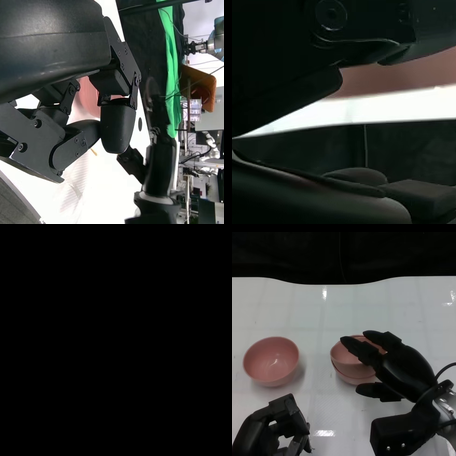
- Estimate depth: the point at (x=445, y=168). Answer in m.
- approx. 0.826 meters
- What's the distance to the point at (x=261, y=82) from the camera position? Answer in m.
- approx. 0.088 meters
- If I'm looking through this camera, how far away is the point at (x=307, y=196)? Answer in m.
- approx. 0.077 meters
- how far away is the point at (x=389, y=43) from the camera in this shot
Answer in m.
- approx. 0.101 meters
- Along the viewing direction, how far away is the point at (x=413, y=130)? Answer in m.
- approx. 0.859 meters
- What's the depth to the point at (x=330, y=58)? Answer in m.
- approx. 0.096 meters
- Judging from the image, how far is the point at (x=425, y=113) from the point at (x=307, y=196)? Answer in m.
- approx. 0.469 meters
